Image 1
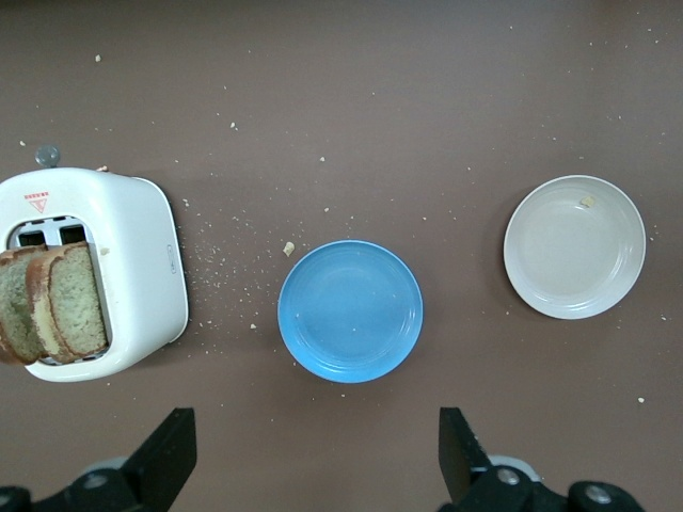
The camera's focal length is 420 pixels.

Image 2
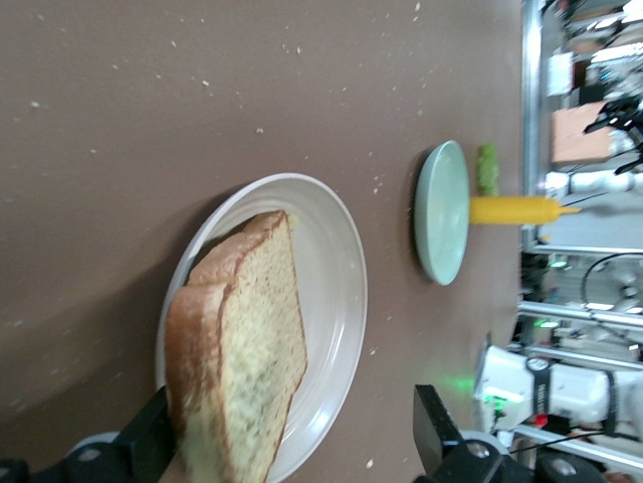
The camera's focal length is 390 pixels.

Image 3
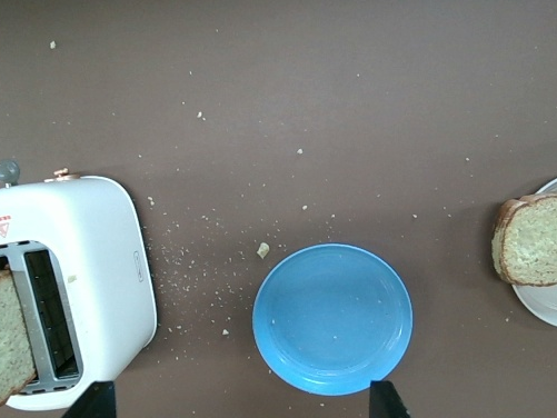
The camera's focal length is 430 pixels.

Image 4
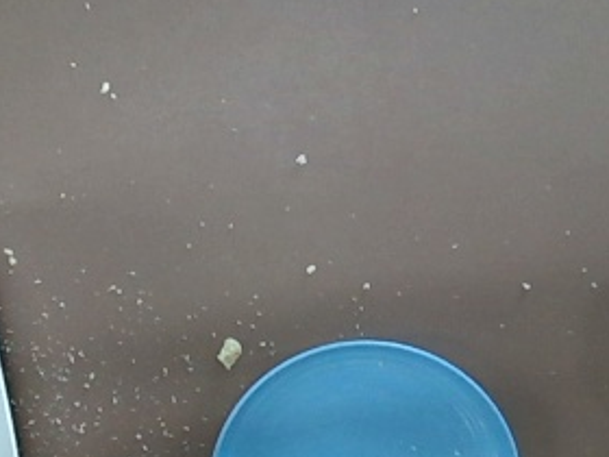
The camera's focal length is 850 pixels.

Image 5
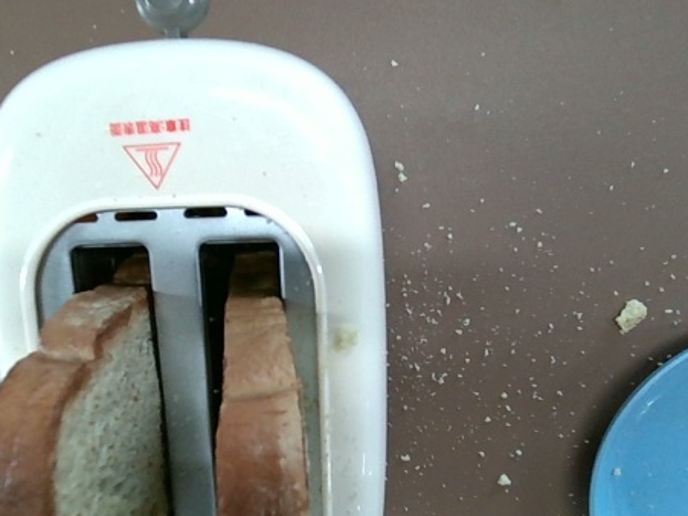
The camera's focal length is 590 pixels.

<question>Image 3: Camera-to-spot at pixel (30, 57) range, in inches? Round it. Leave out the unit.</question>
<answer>21</answer>
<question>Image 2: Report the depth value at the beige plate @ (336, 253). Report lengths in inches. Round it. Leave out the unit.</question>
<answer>12</answer>
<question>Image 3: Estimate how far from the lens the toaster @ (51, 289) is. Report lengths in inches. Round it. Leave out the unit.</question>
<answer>16</answer>
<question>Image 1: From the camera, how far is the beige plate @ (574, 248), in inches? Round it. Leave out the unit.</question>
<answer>23</answer>
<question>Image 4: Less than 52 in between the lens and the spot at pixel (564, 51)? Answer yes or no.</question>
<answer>yes</answer>
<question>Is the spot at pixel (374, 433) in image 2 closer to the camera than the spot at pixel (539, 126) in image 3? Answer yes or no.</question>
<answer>yes</answer>
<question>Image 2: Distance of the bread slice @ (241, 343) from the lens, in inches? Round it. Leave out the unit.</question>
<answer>6</answer>
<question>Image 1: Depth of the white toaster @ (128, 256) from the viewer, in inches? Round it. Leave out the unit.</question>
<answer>17</answer>
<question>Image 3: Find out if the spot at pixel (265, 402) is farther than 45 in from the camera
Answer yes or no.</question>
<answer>no</answer>
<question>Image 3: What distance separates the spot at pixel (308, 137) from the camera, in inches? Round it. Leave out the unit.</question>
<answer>21</answer>
